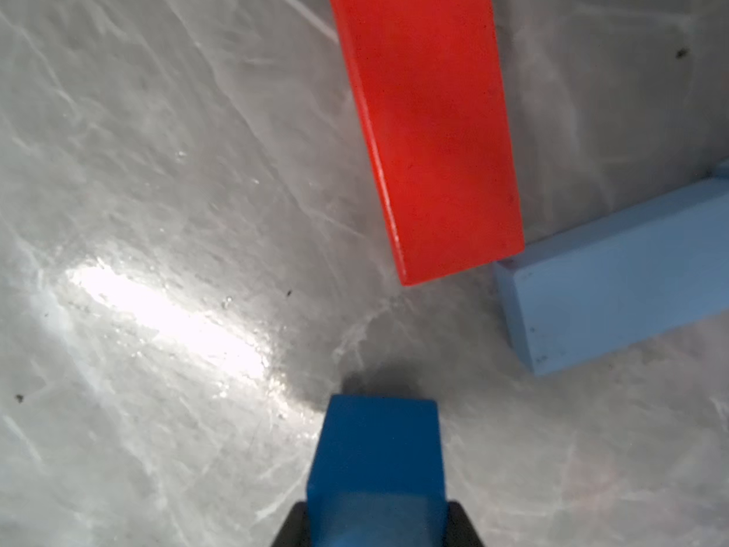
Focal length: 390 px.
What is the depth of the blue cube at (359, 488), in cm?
8.5
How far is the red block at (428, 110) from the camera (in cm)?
7.9
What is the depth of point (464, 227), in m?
0.087
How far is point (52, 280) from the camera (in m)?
0.100
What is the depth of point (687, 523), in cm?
14.2
